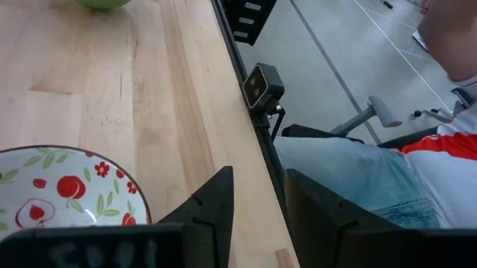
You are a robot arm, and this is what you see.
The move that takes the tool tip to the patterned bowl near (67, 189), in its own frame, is 13 centimeters left, 4 centimeters down and 5 centimeters forward.
